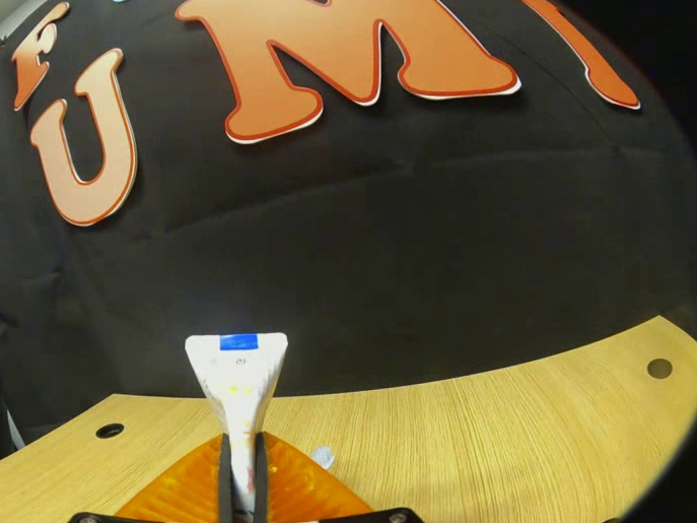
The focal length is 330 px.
Prompt: Check if the point at (182,442) is closer to camera than the point at (397,484). Yes or no?
Response: No.

Prompt: How far from the point at (159,108) is the point at (436,185)?
Response: Roughly 34 centimeters.

Prompt: What's the distance from my viewpoint to the point at (436,185)?
Response: Roughly 32 centimeters.

Prompt: Which has the larger depth value, the point at (159,90) or the point at (25,327)?
Response: The point at (25,327).

Prompt: Compute the depth of the point at (159,108) in camera coordinates.
Response: Roughly 32 centimeters.

